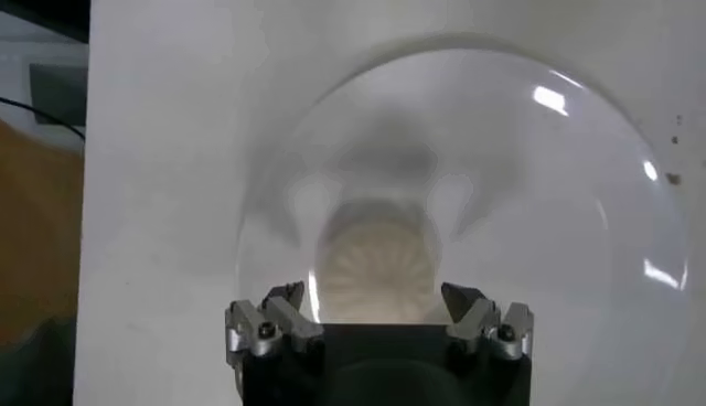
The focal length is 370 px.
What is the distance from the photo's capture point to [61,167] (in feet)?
2.889

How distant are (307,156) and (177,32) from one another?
0.453ft

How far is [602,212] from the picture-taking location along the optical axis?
0.894ft

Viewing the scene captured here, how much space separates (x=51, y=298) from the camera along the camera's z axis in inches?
35.08

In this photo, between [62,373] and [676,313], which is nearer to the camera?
[676,313]

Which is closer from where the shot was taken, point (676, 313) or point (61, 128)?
point (676, 313)

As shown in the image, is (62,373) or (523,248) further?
(62,373)

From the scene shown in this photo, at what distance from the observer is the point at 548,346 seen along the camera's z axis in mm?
276

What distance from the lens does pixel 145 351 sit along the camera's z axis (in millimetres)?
269

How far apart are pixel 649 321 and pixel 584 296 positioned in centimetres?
5.2

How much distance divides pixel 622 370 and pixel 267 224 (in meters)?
0.288

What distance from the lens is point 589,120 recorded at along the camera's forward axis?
0.259m

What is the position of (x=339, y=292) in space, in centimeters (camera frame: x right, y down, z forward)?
(-1.3, 6.0, 25.5)

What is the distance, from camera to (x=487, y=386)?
0.434ft

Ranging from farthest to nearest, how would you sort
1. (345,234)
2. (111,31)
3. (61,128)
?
1. (61,128)
2. (111,31)
3. (345,234)

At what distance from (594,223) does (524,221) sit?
53 millimetres

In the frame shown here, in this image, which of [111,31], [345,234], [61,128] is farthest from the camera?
[61,128]

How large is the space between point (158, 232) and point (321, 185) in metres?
0.127

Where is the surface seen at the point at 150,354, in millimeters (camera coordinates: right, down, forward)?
(-153, 109, 269)

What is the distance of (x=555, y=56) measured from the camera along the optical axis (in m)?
0.277

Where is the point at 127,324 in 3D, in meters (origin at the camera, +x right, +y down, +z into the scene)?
(-0.170, 0.087, 0.269)

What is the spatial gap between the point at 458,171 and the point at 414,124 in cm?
4.8

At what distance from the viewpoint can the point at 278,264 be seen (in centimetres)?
25.6
